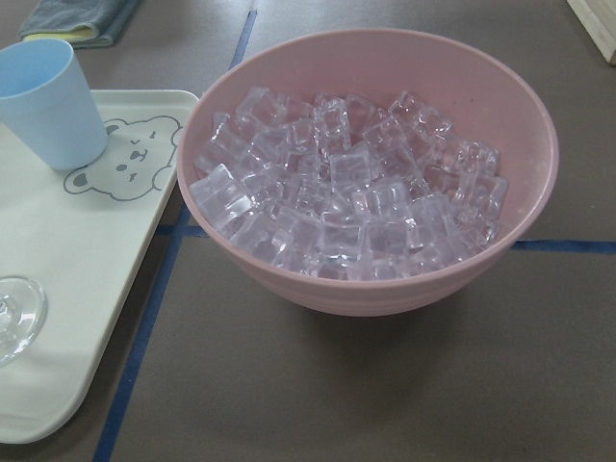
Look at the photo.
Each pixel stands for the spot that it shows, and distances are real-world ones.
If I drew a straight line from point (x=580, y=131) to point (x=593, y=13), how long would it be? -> 160 mm.
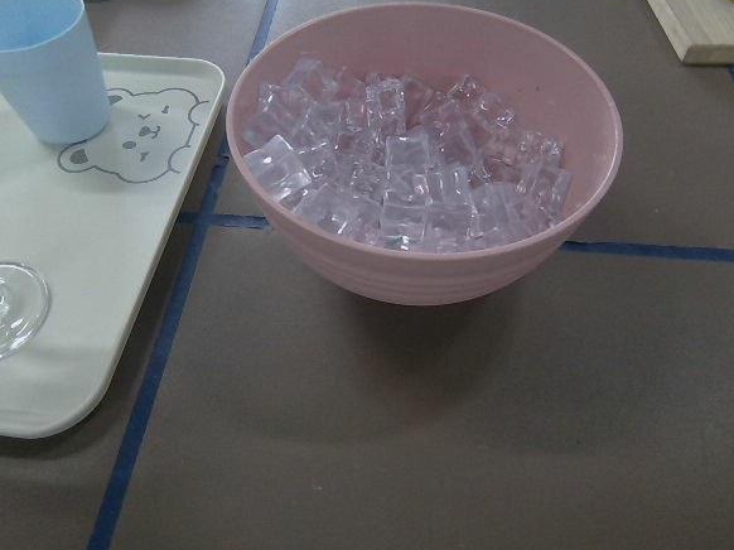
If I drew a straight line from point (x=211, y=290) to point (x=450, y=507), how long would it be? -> 181 mm.
